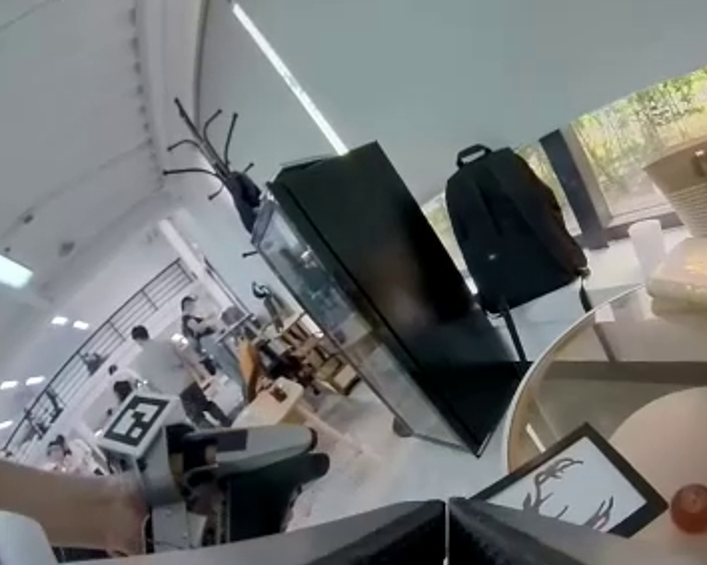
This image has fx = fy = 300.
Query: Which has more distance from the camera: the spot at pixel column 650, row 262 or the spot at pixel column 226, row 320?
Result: The spot at pixel column 226, row 320.
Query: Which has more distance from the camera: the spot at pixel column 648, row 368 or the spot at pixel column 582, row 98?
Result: The spot at pixel column 582, row 98.
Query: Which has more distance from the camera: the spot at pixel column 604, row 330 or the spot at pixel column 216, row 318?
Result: The spot at pixel column 216, row 318.
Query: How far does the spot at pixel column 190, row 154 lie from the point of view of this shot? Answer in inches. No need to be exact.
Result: 123 inches.
